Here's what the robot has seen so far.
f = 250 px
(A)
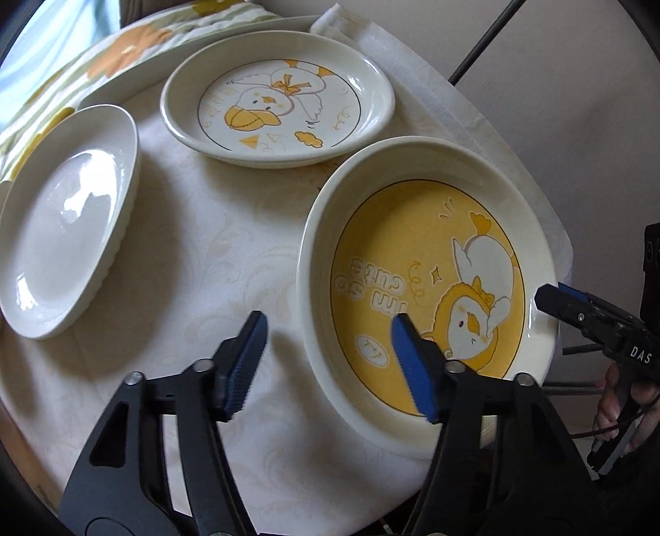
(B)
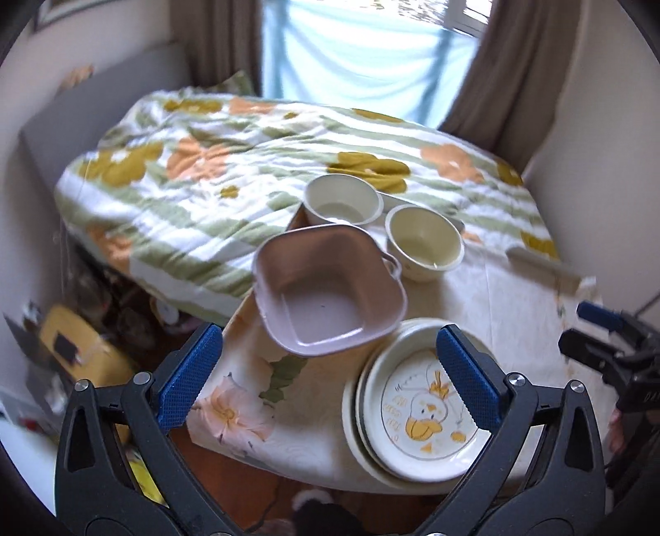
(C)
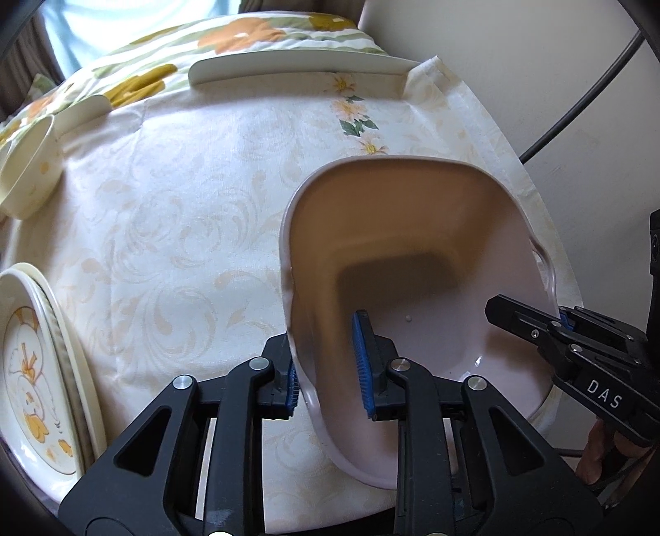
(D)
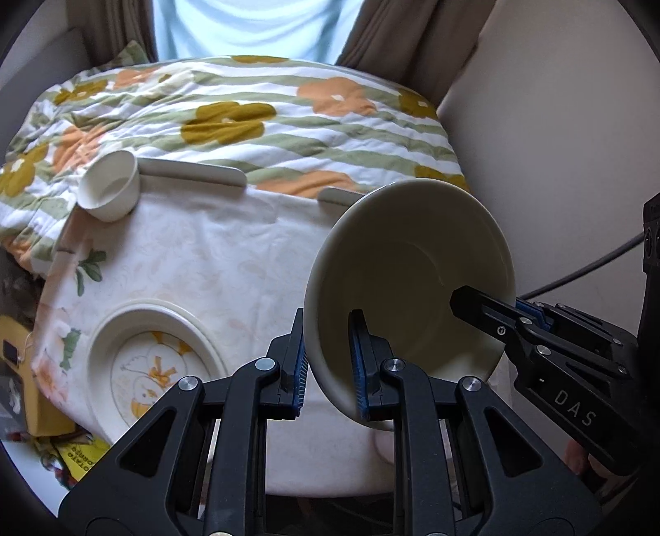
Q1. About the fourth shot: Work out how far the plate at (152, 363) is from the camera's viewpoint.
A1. 202mm

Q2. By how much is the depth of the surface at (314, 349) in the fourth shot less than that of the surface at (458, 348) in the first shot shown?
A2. 38mm

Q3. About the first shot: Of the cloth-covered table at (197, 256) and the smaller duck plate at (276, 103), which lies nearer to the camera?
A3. the cloth-covered table

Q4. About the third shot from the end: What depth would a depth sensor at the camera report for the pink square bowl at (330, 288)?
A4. 319mm

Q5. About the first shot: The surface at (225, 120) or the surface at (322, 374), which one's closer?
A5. the surface at (322, 374)

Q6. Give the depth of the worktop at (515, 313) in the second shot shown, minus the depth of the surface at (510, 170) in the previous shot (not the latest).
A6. 163mm

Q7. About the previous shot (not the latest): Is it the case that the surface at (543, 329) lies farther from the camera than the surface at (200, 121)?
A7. no

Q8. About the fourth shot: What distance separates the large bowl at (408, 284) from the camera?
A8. 141mm

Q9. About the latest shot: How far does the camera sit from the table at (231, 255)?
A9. 291mm

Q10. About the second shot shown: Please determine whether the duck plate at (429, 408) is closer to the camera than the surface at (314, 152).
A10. yes

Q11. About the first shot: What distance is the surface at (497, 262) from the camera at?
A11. 144mm

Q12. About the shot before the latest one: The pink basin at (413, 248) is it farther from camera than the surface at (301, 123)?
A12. no

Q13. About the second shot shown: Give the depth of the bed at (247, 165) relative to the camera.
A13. 776mm

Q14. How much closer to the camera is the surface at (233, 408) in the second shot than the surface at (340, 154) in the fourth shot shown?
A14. 488mm

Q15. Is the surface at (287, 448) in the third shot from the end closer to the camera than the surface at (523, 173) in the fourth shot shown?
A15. yes

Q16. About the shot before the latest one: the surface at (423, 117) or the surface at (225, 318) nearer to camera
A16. the surface at (225, 318)

